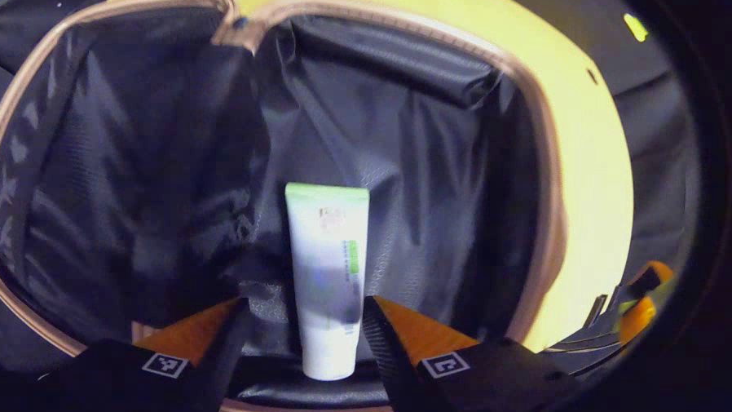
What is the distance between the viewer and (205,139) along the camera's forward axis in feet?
0.363

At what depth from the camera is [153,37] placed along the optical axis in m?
0.104

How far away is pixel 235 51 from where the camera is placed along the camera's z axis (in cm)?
10.8

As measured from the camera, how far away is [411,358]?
0.273 ft

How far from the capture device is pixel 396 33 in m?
0.153

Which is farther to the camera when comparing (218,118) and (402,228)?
(402,228)

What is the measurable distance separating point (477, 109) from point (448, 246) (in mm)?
149

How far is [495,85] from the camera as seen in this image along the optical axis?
20.1 cm

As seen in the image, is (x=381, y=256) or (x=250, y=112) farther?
(x=381, y=256)

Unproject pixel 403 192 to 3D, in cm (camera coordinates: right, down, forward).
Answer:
(3.0, -1.1, 20.6)

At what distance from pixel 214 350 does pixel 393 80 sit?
0.231m

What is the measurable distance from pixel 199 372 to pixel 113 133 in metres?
0.170

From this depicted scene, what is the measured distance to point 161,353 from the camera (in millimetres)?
57

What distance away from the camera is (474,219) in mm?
230

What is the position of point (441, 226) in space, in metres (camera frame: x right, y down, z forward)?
(0.066, 0.020, 0.220)

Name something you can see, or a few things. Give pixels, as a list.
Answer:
- suitcase [30, 99]

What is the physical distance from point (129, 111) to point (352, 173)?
0.555 feet
